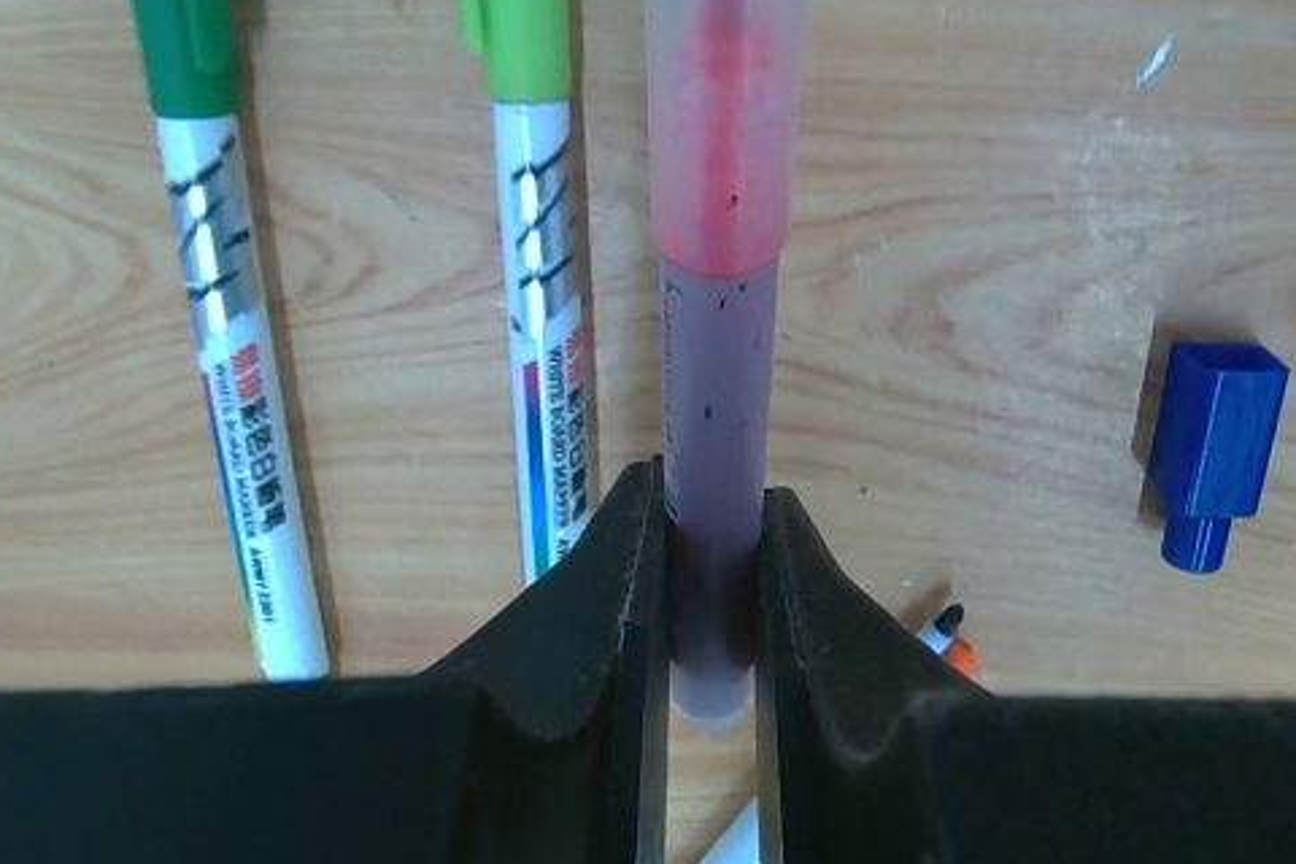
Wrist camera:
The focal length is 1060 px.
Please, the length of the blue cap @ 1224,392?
About 35 millimeters
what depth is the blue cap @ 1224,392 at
About 144 millimeters
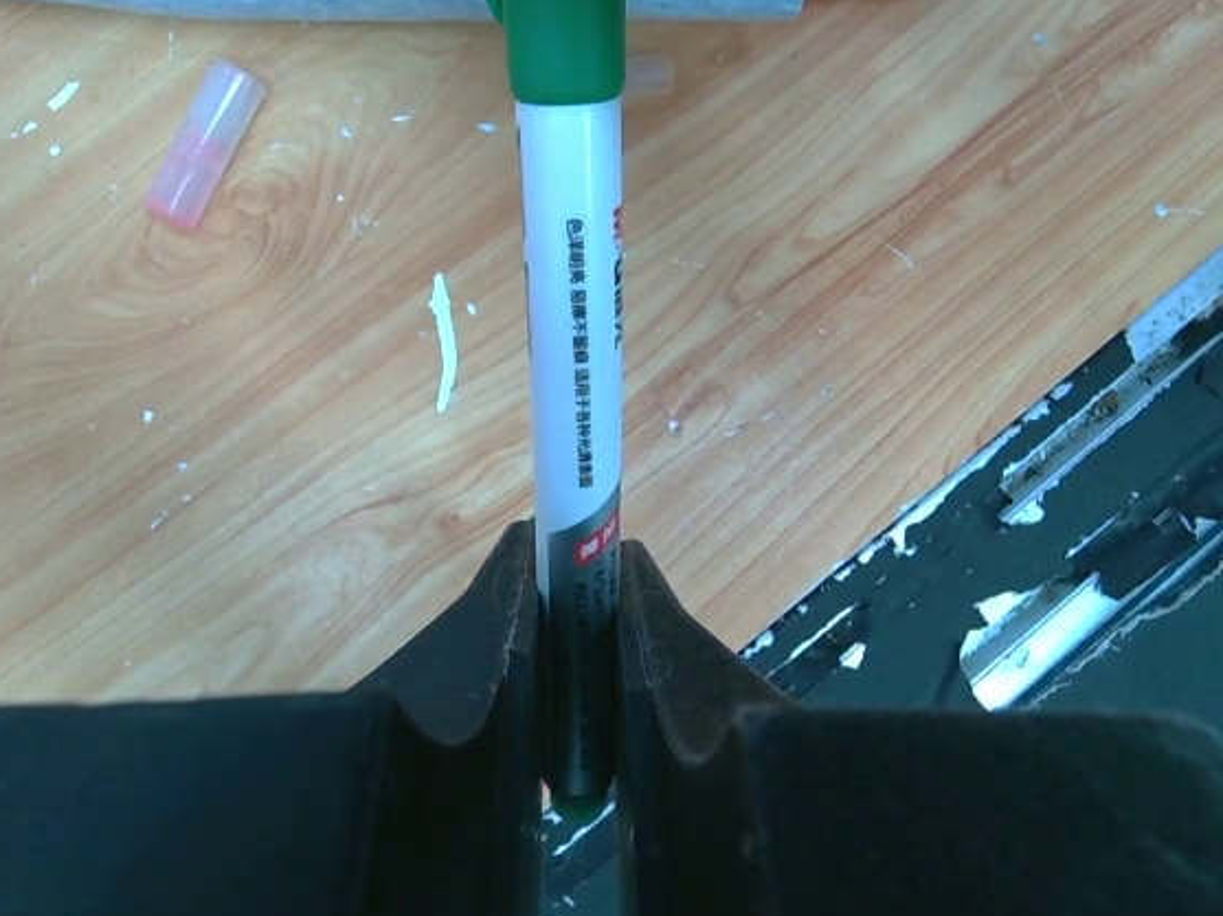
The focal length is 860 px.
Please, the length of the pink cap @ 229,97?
About 39 millimeters
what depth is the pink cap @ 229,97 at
About 199 millimeters
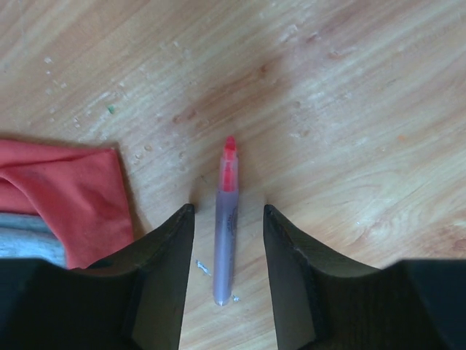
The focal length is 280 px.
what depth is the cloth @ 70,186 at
About 130 millimeters
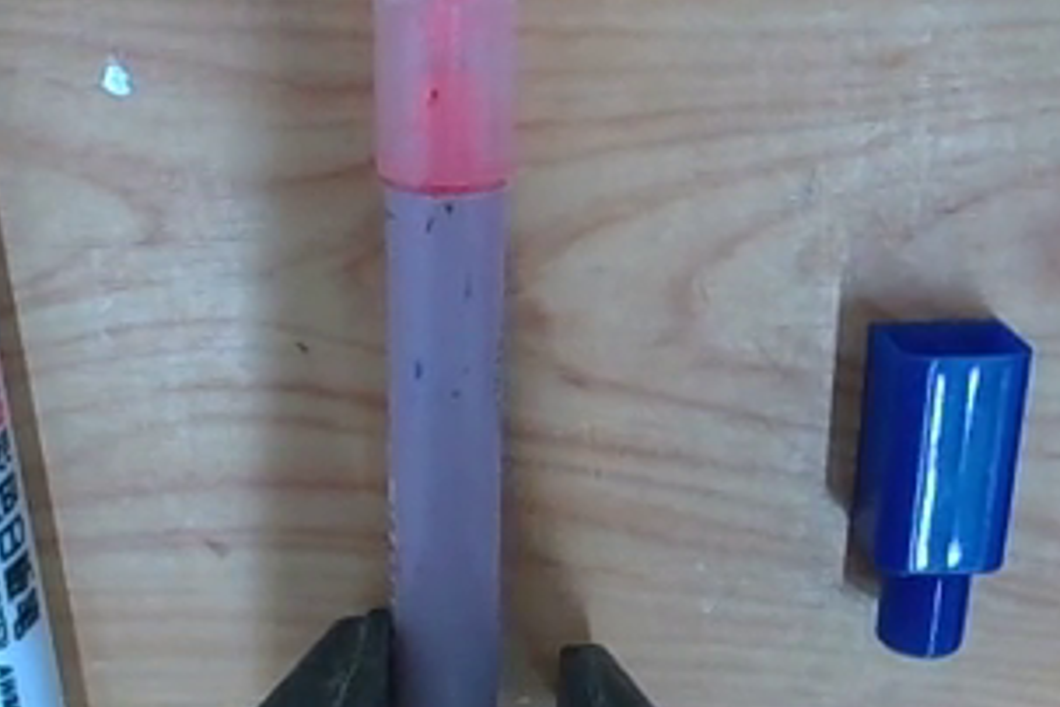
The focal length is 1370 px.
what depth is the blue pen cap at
About 127 millimeters
